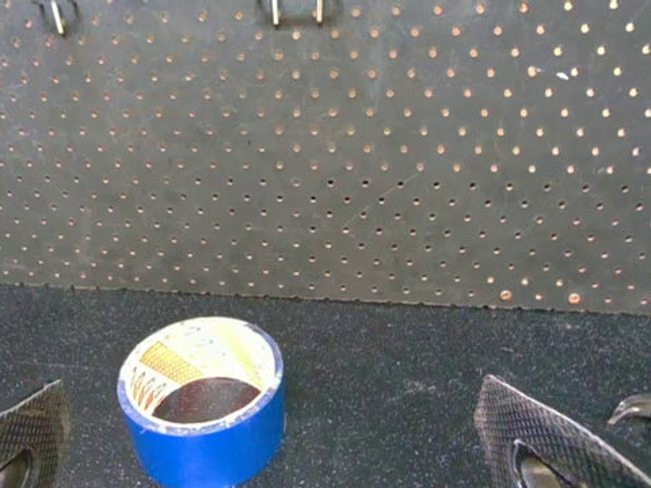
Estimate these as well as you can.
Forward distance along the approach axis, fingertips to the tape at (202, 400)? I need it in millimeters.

Around 134 mm forward.

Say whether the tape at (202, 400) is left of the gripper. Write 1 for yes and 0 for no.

1

